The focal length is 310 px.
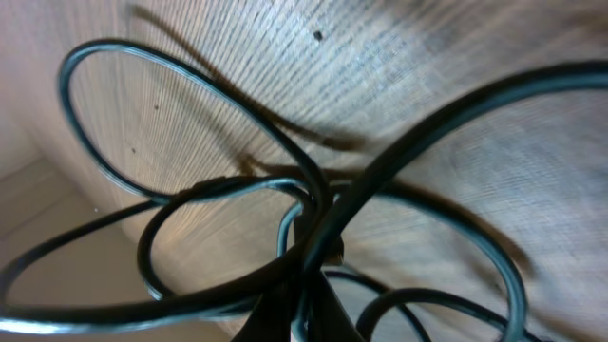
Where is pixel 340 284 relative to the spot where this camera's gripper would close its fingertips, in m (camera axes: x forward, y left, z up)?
(0.108, -0.026, -0.040)

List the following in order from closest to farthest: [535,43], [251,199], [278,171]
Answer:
[535,43] → [278,171] → [251,199]

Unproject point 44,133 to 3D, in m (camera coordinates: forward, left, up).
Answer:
(0.512, 0.432, 0.062)

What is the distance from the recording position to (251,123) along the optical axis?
0.15 meters

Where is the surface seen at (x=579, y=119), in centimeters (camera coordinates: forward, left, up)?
(7.1, -6.5, 1.2)

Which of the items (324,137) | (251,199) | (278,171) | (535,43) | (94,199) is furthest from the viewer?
(94,199)

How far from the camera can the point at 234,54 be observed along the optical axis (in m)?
0.12

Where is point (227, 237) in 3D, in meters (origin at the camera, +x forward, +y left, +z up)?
(0.284, 0.067, -0.062)

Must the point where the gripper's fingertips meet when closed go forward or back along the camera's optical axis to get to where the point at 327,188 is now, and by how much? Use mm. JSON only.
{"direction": "forward", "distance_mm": 33}

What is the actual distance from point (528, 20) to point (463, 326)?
145 millimetres

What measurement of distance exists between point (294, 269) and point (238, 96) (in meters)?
0.09

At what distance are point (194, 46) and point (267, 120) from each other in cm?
4.6

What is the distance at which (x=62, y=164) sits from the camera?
0.62m

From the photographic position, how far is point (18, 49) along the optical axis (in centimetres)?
29.3

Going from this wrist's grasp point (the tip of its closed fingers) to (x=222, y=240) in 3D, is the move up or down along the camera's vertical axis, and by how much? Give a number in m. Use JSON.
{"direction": "down", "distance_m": 0.033}

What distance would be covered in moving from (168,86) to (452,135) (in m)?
0.15

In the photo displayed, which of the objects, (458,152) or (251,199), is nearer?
(458,152)

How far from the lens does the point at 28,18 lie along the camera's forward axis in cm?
22.7

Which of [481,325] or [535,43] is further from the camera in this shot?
[481,325]

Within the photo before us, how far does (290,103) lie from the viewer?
12.4 centimetres

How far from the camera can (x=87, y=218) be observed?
769 millimetres

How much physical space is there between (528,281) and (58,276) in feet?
2.99

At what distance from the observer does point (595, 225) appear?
3.33 inches

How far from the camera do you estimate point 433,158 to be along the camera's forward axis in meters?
0.10

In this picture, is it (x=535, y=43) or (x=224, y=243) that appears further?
(x=224, y=243)

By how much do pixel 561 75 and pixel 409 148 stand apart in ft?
0.12

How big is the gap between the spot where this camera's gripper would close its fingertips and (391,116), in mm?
61
